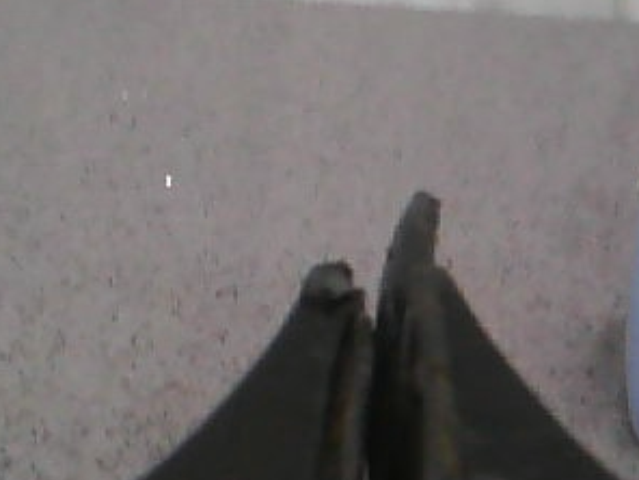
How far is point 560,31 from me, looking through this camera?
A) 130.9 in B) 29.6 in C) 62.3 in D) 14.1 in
B

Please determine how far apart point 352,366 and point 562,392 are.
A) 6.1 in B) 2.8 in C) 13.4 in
C

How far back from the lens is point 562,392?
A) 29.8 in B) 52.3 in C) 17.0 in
C

